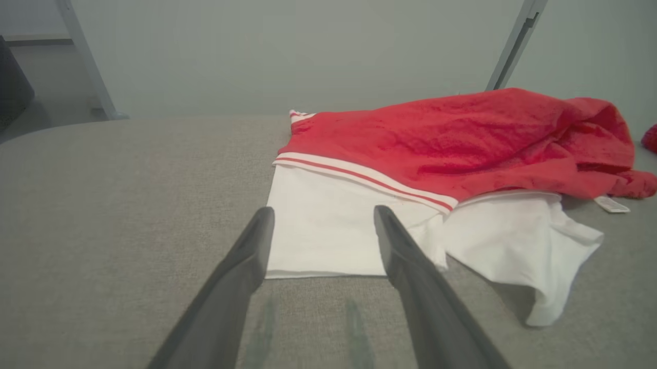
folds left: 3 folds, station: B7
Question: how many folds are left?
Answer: 3 folds

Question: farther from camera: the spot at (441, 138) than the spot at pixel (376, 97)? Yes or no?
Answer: No.

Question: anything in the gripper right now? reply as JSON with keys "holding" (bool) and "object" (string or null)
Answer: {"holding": false, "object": null}

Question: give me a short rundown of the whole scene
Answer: Red fabric with white-and-red striped trim lies bunched up over white fabric on a grey surface. Two dark gripper fingers reach in from the bottom, open and empty. A pale panel or wall fills the background, with a dark object partly visible at the upper left.

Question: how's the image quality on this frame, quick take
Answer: Hazy, low contrast, gripper fingers blurry

